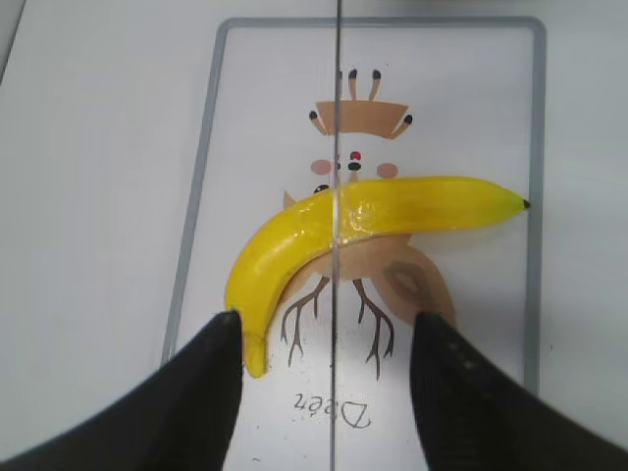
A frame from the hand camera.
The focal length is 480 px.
**For this image, determine the depth of the blade near (x=337, y=97). Write numbers in words.**
thirty-three centimetres

**For this image, determine the depth of the spot at pixel (x=430, y=290). Write numbers in words.**
twenty-nine centimetres

**For this image, determine the depth of the spot at pixel (x=308, y=46). Write numbers in words.**
thirty-four centimetres

**For this image, determine the depth of the spot at pixel (x=233, y=199). Write numbers in words.**
thirty-two centimetres

**For this image, determine the depth of the spot at pixel (x=441, y=119). Write numbers in words.**
thirty-one centimetres

